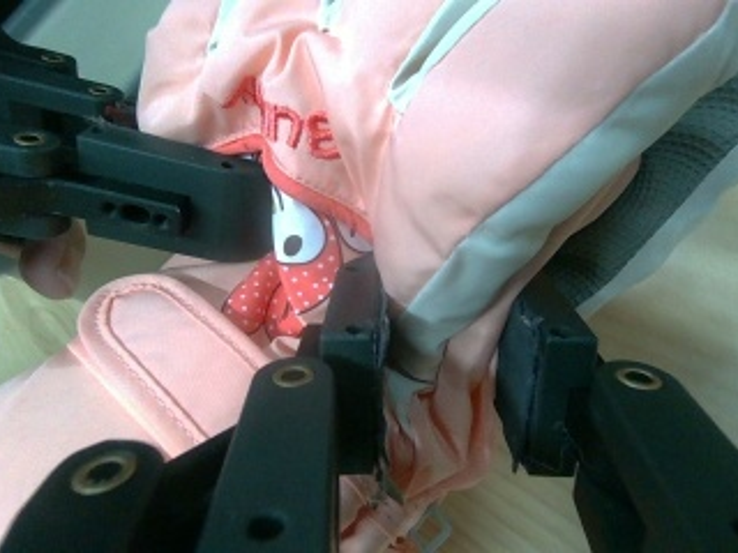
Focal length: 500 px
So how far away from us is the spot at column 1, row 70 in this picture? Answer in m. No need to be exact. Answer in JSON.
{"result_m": 0.12}
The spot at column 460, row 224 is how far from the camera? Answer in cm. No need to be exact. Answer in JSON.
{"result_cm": 7}
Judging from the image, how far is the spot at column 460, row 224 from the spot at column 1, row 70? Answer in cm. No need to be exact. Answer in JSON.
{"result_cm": 12}
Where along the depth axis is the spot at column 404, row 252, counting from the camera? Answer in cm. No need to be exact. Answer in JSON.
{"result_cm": 8}
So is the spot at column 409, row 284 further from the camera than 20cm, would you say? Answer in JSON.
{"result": false}
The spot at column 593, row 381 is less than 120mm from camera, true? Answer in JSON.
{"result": true}
